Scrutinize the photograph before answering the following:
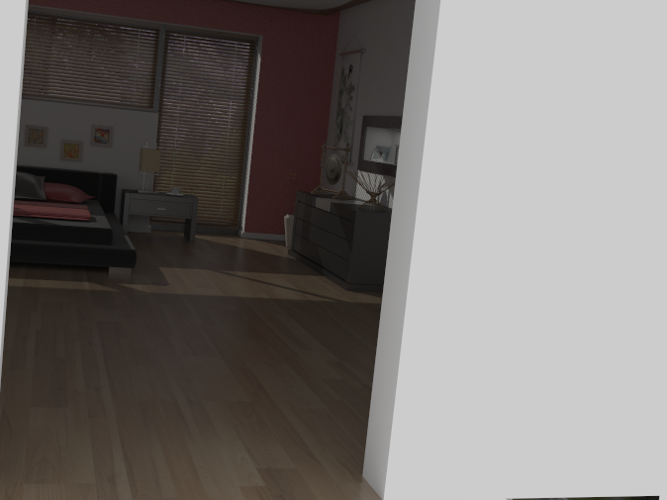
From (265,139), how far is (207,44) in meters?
1.14

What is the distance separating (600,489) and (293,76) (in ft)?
21.8

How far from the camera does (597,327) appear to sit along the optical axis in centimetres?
301

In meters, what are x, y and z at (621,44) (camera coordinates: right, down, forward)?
(0.94, -0.67, 2.88)

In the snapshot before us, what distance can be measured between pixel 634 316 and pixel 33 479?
6.70 ft

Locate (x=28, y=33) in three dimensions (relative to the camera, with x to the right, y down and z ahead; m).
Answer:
(-2.97, -2.11, 8.36)

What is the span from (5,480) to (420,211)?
1518 mm

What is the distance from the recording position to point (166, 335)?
4.69m

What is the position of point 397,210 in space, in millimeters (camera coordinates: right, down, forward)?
(209, -131, 2892)

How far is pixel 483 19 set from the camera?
272cm

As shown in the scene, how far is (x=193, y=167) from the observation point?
908cm

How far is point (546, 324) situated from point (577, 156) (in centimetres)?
56

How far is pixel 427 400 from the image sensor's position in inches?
112

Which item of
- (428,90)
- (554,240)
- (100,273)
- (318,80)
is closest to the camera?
(428,90)

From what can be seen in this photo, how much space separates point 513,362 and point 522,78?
924 millimetres

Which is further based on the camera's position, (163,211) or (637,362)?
(163,211)

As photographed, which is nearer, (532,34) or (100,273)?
(532,34)

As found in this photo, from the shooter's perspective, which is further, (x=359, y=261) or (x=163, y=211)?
(x=163, y=211)

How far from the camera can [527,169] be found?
9.32 feet

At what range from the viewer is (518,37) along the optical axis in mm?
2759

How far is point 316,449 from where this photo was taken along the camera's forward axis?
3259mm

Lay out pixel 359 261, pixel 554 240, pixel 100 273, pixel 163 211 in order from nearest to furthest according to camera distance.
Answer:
pixel 554 240
pixel 100 273
pixel 359 261
pixel 163 211

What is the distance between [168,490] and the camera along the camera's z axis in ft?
9.01
